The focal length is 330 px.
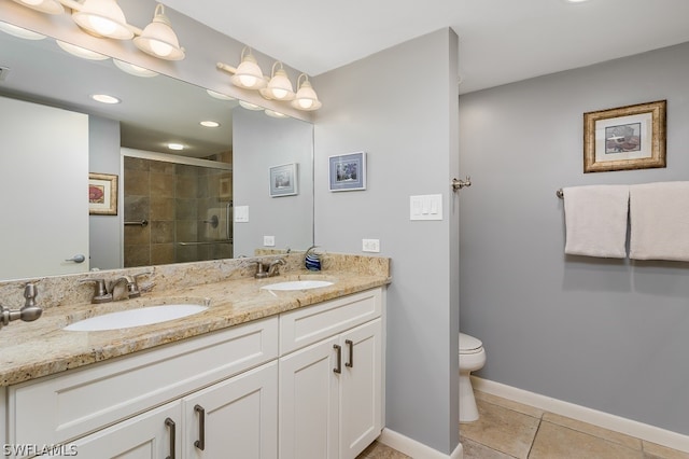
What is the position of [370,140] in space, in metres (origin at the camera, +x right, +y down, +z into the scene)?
(0.16, -0.52, 1.92)

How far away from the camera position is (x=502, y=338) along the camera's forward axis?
2.33 m

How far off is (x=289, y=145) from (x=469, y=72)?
1288 mm

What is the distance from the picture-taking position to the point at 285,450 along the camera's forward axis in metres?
1.24

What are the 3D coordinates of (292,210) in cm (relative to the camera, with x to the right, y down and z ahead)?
(-34, -12, 214)

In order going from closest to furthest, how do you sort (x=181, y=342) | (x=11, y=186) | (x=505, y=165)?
(x=181, y=342) < (x=11, y=186) < (x=505, y=165)

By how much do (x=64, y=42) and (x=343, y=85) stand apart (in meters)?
1.35

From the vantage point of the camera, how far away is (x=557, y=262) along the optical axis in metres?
2.12

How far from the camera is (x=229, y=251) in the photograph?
1.82 meters

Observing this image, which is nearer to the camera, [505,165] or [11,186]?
[11,186]

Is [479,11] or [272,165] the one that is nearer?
[479,11]

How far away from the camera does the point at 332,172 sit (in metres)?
2.08

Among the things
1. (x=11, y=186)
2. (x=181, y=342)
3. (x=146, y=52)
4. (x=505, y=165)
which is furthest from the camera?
(x=505, y=165)

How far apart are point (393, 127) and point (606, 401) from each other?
2081 millimetres

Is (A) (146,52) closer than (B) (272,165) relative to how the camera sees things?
Yes

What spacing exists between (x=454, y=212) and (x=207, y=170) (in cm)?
134

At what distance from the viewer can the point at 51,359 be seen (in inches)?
28.0

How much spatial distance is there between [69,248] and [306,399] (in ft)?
3.68

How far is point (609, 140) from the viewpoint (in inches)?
76.6

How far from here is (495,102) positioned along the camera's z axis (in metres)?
2.35

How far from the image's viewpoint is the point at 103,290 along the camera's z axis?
1.27 m

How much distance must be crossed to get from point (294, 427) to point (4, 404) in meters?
0.89

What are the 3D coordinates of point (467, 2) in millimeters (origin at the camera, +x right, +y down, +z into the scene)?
(558, -1025, 1472)
